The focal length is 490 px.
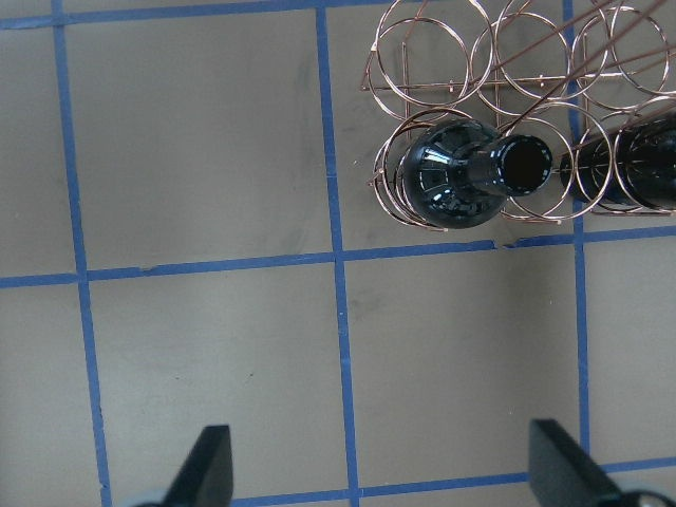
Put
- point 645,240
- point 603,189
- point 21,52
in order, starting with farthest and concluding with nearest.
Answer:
1. point 645,240
2. point 21,52
3. point 603,189

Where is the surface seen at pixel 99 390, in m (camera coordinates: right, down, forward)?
(-0.238, 0.136, 0.474)

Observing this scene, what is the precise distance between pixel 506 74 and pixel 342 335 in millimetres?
282

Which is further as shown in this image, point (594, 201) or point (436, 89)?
point (436, 89)

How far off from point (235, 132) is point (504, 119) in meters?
0.258

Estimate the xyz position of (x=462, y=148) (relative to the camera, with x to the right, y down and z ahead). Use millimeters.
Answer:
(72, -62, 296)

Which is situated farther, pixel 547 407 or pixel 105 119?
pixel 547 407

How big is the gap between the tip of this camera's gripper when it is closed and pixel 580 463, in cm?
6.3

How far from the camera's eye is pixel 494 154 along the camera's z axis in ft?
0.731

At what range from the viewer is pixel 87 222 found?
18.21 inches

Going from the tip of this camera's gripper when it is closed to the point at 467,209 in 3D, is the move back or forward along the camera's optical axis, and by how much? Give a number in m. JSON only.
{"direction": "forward", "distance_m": 0.149}

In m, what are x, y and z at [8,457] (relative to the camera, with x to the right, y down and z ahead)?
(-0.329, 0.204, 0.475)

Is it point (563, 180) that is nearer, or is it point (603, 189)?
point (603, 189)

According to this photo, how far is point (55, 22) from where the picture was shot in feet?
1.470

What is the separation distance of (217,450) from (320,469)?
0.396 meters

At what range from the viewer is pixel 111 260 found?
1.529ft

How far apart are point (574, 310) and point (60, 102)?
0.533 m

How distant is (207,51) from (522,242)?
1.155ft

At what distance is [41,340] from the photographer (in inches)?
18.44

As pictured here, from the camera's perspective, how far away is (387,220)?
474mm

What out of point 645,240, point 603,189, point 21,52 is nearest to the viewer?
point 603,189

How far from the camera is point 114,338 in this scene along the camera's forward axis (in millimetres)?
471

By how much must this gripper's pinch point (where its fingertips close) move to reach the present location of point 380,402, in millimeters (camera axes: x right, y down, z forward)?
(26, 92, 327)

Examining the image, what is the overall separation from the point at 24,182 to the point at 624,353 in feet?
1.998

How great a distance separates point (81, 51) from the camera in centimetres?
45.1

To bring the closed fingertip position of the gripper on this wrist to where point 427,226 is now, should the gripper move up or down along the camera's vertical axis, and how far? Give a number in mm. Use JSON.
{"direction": "up", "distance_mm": 80}

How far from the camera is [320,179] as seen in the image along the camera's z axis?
46.8 centimetres
